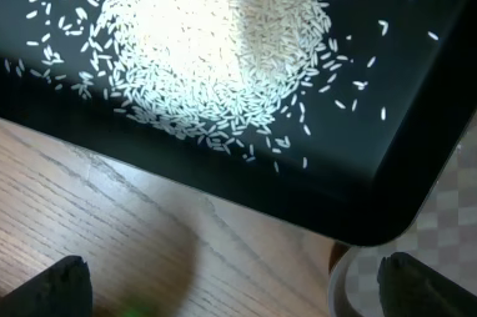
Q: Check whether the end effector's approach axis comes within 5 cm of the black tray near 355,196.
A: No.
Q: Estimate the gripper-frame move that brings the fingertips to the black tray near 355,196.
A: 7.3 cm right / 6.6 cm down / 12.7 cm forward.
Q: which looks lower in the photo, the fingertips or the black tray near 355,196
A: The fingertips.
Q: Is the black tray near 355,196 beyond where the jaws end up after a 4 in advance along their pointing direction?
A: Yes.
